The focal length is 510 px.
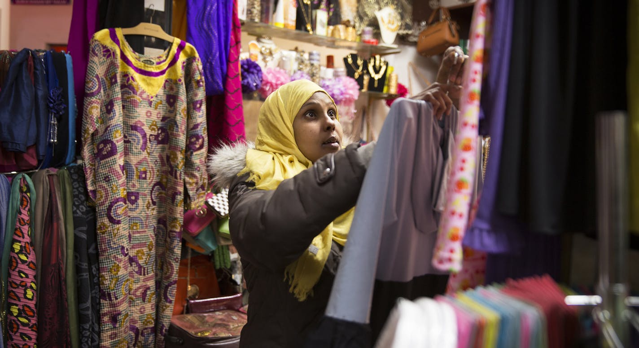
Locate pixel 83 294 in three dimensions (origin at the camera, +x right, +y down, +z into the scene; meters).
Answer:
(-1.05, 0.54, 2.29)

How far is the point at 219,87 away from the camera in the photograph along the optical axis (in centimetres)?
267

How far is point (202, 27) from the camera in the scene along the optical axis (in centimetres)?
266

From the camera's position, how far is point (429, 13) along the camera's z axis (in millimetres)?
4039

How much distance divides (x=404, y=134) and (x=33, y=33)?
4.86 metres

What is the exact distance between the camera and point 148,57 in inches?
98.0

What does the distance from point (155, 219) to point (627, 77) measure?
225 cm

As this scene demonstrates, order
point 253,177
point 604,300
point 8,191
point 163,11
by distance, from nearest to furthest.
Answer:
point 604,300 → point 253,177 → point 8,191 → point 163,11

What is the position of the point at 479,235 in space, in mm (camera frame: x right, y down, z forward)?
(239, 91, 769)

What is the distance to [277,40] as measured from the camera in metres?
3.57

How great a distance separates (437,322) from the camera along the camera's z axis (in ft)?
2.23

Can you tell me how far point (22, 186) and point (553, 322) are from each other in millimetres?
2150

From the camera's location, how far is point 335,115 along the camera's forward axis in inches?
64.8

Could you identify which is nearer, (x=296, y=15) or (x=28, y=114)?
(x=28, y=114)

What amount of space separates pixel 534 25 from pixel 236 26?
87.8 inches

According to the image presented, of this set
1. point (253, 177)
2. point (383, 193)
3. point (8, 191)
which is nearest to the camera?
point (383, 193)

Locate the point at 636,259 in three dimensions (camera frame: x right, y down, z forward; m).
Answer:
(0.51, 0.14, 0.83)

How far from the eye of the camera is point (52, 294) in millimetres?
2189

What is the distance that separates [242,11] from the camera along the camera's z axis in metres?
3.01

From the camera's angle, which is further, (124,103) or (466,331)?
(124,103)

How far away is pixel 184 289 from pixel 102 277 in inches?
21.6

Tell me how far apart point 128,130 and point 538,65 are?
6.84 ft
